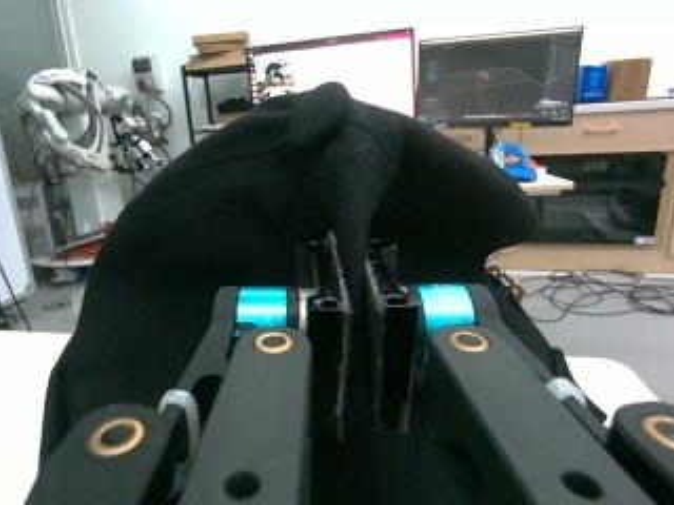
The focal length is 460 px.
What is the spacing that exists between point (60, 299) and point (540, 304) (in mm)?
2459

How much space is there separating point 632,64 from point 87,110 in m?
2.89

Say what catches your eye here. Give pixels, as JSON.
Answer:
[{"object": "black cap", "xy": [270, 221]}]

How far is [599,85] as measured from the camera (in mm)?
2241

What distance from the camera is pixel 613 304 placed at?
83.68 inches

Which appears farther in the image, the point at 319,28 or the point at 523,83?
the point at 319,28

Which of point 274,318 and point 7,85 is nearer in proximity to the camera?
point 274,318

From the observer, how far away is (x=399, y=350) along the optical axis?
0.09 meters

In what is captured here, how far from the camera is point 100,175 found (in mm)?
2830

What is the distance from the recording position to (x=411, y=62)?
1.68 metres

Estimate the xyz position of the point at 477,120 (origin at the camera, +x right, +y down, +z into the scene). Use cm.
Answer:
(51.9, -49.3, 176.4)

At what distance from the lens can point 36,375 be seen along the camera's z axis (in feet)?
1.54

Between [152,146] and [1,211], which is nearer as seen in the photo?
[1,211]

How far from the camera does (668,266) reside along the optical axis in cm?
241.2

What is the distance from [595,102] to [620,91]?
0.10m

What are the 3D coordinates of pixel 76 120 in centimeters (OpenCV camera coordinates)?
(-158.0, -80.1, 263.6)

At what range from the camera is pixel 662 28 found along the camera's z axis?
2401 mm

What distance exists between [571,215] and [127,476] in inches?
107.96
